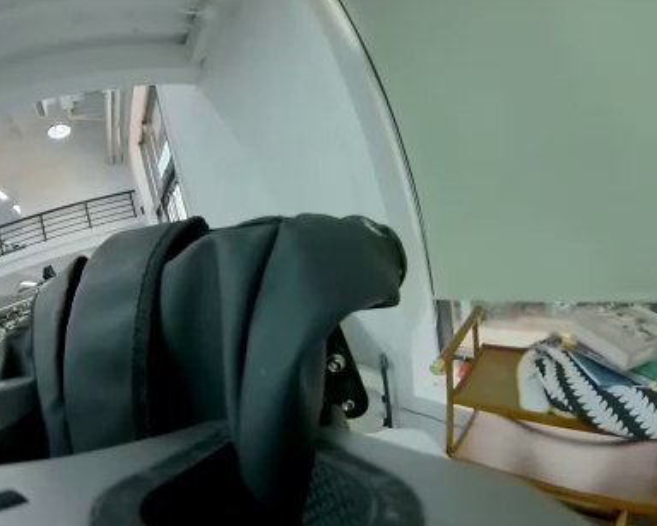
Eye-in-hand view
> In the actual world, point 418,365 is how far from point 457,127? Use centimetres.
94.6 centimetres
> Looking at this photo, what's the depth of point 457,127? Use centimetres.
91.5 centimetres
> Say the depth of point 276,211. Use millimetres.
1483 millimetres
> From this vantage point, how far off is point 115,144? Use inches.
175.2 inches
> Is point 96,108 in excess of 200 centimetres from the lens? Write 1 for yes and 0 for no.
1
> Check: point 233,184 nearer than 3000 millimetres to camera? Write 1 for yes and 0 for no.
1
